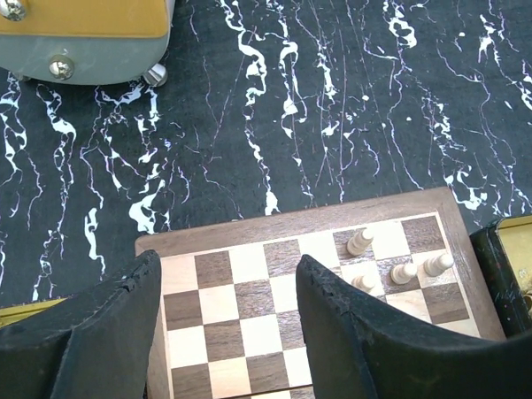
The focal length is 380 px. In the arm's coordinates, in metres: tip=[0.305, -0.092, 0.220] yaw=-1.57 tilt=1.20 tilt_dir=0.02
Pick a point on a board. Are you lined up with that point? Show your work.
Board: at (227, 356)
Going straight down, the gripper lands at: (241, 305)
Error right in the image ≈ -0.011 m
Error up in the image ≈ -0.039 m
Image right, in the arm's axes = (cos(yaw), sin(yaw)) = (cos(-1.57), sin(-1.57)) = (0.001, -1.000)
Image up, in the arm's axes = (-sin(yaw), cos(yaw)) = (1.000, 0.001)
Move = error right × image right + error up × image up = -0.011 × (0.001, -1.000) + (-0.039) × (1.000, 0.001) = (-0.039, 0.011) m
Goal = tip + move = (0.305, -0.092) + (-0.039, 0.011) = (0.266, -0.081) m
Length of the move = √((-0.039)² + 0.011²) = 0.041 m
Lined up (within 0.02 m)? 0.041 ≥ 0.02, so no
